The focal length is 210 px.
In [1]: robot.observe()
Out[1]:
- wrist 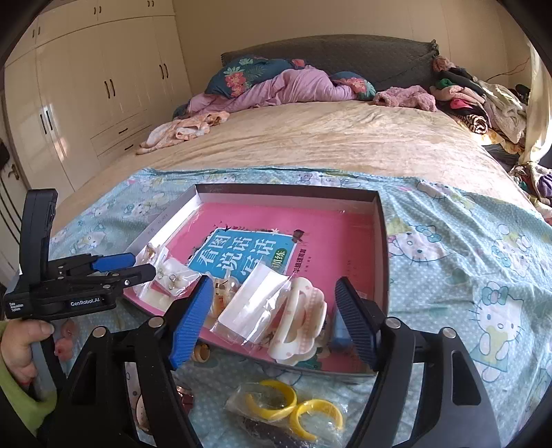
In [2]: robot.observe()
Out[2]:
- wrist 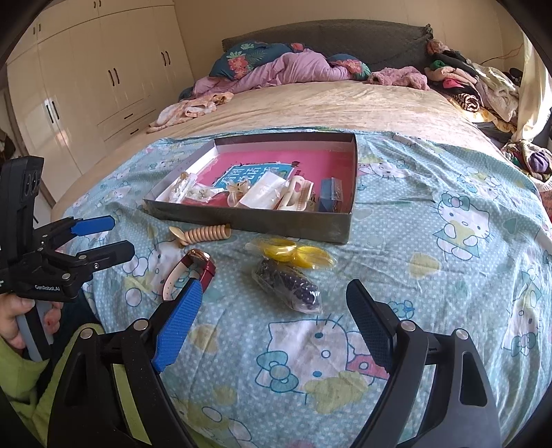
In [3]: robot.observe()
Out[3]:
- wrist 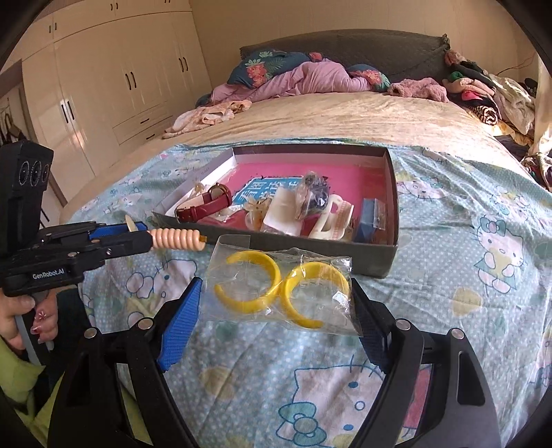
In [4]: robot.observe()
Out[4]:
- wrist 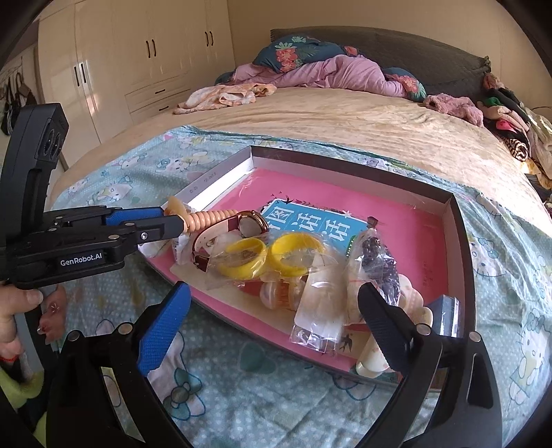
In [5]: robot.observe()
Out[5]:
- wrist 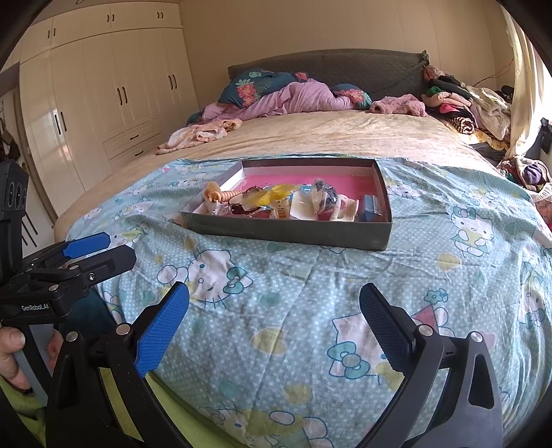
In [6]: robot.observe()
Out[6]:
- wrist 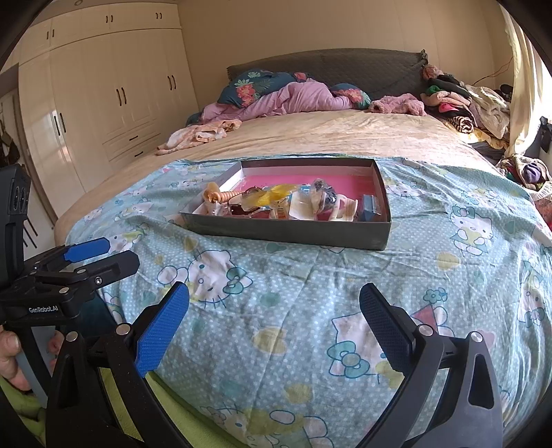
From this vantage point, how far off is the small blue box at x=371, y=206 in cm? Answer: 25.0 cm
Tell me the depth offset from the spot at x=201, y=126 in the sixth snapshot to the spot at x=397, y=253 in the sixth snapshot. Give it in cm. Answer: -91.5 cm
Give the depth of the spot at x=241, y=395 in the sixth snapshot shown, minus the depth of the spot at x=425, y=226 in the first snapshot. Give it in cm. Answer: -9.7 cm
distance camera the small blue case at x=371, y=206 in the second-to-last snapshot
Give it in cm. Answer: 24.6 cm
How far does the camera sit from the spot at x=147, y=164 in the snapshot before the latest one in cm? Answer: 93.3 cm
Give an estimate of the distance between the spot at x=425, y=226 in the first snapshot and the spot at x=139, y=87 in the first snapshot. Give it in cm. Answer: 273.7 cm
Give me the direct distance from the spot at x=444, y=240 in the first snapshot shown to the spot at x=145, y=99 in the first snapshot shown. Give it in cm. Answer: 276.1 cm
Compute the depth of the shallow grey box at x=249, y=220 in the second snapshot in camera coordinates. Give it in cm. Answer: 23.5 cm
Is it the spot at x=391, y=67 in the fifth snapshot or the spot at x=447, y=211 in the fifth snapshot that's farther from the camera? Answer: The spot at x=391, y=67 in the fifth snapshot
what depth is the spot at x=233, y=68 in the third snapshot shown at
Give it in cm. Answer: 213.5 cm
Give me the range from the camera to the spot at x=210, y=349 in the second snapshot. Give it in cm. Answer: 16.2 cm
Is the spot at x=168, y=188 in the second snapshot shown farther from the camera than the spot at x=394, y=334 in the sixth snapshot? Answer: Yes
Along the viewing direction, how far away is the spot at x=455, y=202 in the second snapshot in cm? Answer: 20.7 cm
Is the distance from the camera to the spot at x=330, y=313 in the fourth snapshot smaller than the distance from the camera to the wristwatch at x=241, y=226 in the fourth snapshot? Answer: Yes
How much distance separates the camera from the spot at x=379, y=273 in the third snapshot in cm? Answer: 16.9 cm
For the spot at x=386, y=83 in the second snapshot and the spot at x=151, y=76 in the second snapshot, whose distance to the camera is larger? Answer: The spot at x=151, y=76 in the second snapshot
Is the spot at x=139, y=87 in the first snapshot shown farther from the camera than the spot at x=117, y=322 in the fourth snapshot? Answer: Yes
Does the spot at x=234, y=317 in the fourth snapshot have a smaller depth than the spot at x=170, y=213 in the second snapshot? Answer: Yes
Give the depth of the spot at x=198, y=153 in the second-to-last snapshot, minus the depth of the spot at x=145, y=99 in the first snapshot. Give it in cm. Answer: -97.3 cm
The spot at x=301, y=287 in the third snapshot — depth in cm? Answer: 10.0 cm
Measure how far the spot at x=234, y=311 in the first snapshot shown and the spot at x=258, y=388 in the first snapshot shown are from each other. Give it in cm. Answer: 6.8 cm
